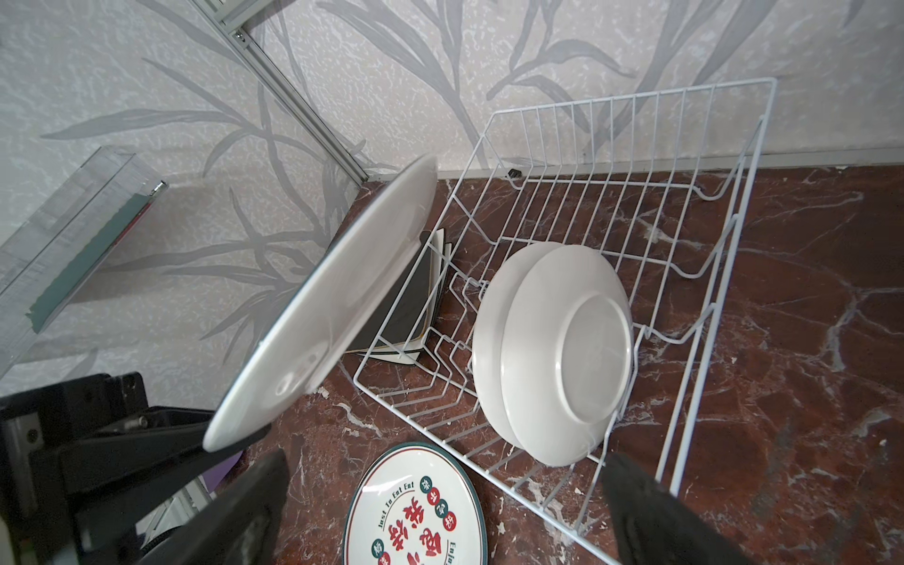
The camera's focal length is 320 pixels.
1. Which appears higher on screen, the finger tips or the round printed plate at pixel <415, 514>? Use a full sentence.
The finger tips are higher in the shot.
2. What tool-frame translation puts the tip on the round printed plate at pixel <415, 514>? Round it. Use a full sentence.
Relative to the jaws and in their own frame, the round printed plate at pixel <415, 514> is 3 cm to the left, 34 cm down and 18 cm forward.
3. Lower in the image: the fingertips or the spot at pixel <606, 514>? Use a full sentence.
The spot at pixel <606, 514> is lower in the image.
